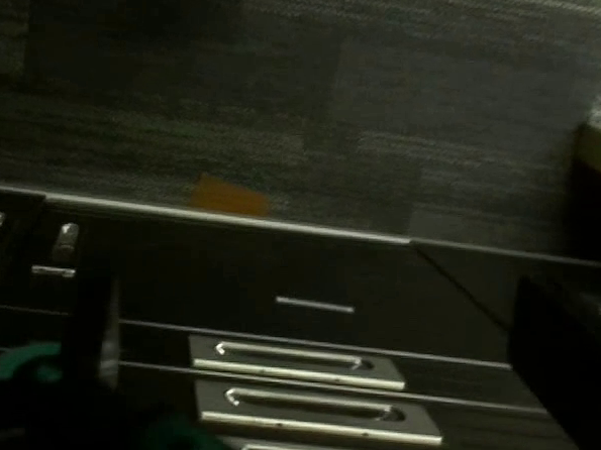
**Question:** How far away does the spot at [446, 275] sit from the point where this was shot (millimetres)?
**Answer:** 1161 mm.

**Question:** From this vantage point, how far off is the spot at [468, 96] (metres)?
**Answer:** 1.378 m.

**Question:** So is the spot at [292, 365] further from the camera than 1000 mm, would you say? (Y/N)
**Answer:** N.

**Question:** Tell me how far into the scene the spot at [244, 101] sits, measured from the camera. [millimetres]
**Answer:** 1314 mm.

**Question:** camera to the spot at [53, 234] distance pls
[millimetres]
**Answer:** 927 mm.

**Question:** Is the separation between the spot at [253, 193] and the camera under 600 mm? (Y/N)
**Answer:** N.

